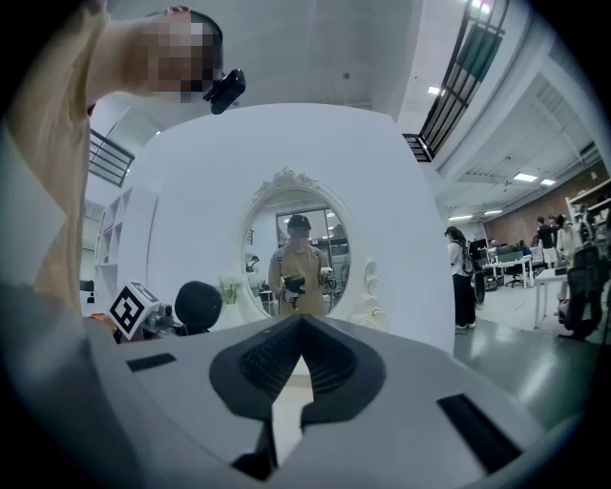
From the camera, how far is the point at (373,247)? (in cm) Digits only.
51.4

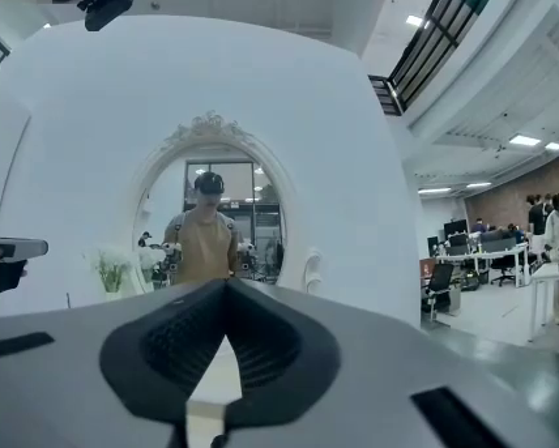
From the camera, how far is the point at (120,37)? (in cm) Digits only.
55.9

